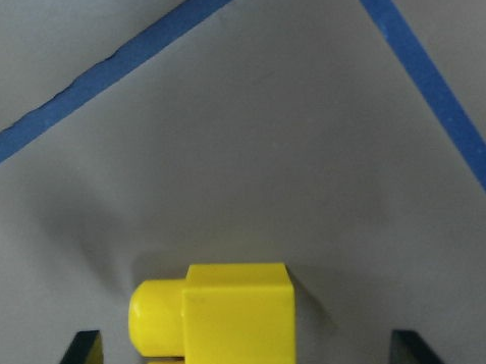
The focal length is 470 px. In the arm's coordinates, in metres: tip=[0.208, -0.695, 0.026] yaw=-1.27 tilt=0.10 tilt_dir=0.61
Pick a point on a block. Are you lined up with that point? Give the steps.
Block: at (225, 331)
Going straight down, the gripper lands at: (249, 338)
Offset right in the picture ≈ -0.008 m
Offset up in the picture ≈ 0.004 m
Picture right, in the arm's axes = (cos(yaw), sin(yaw)) = (cos(-1.27), sin(-1.27)) = (0.296, -0.955)
Picture up, in the arm's axes = (-sin(yaw), cos(yaw)) = (0.955, 0.296)
Move = offset right × picture right + offset up × picture up = -0.008 × (0.296, -0.955) + 0.004 × (0.955, 0.296) = (0.001, 0.009) m
New position = tip + move = (0.208, -0.695) + (0.001, 0.009) = (0.209, -0.686) m
Distance to move = √(0.001² + 0.009²) = 0.009 m
Lined up (within 0.02 m)? 0.009 < 0.02, so yes
